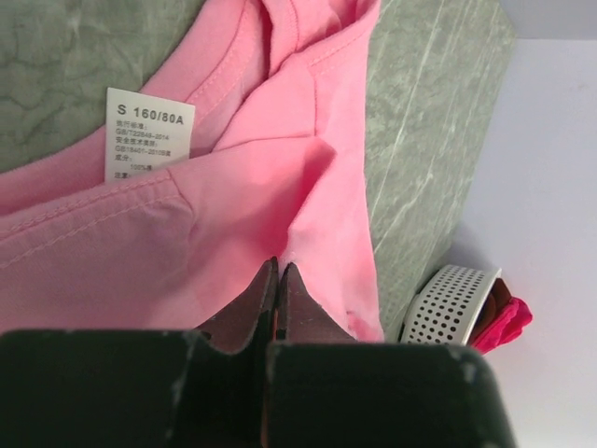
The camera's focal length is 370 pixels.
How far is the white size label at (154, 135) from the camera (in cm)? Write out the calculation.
Physical span ≈ 2.9 cm
Edges: (106, 134), (191, 136)
Span in the image = √((191 − 106)² + (136 − 134)²) = 85 px
Depth = focal length × physical span / span in the image = 370 × 2.9 / 85 = 12.6 cm
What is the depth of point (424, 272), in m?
0.546
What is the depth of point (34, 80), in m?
0.096
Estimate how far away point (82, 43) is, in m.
0.102
